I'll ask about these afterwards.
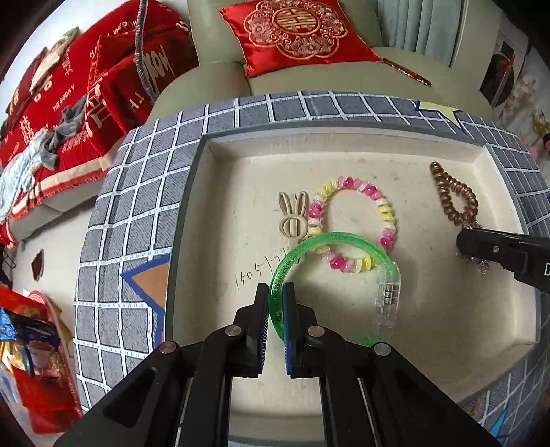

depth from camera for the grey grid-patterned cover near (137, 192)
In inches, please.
7.5

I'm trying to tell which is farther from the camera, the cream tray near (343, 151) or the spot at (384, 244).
cream tray near (343, 151)

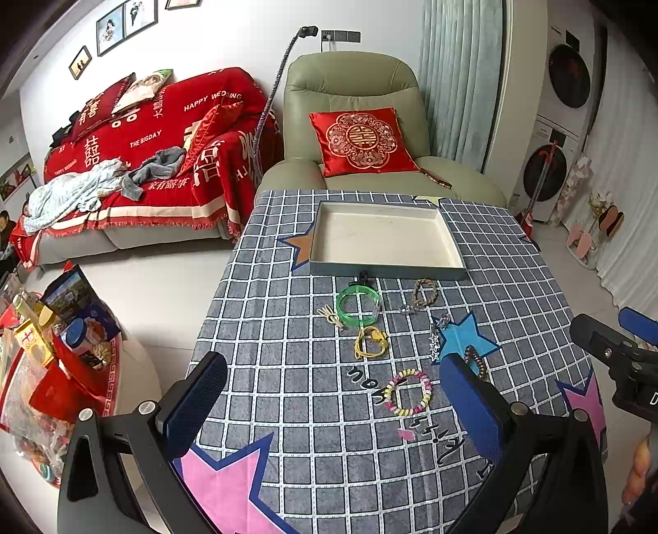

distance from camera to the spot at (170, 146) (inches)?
48.5

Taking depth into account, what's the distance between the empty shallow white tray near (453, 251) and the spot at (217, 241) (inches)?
51.3

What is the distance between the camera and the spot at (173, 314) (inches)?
41.1

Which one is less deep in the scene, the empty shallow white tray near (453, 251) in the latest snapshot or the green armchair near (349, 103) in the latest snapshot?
empty shallow white tray

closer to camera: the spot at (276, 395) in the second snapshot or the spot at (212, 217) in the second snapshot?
spot at (276, 395) in the second snapshot

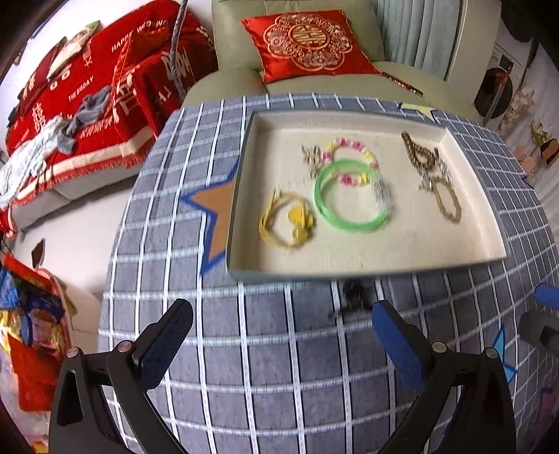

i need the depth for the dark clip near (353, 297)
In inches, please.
6.2

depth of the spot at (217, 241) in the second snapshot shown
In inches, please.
54.3

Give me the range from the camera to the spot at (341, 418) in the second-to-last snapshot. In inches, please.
11.6

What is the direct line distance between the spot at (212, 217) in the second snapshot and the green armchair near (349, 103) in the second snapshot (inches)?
34.5

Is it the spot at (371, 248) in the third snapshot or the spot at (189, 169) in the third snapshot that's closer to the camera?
spot at (371, 248) in the third snapshot

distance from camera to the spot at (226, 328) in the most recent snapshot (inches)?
6.5

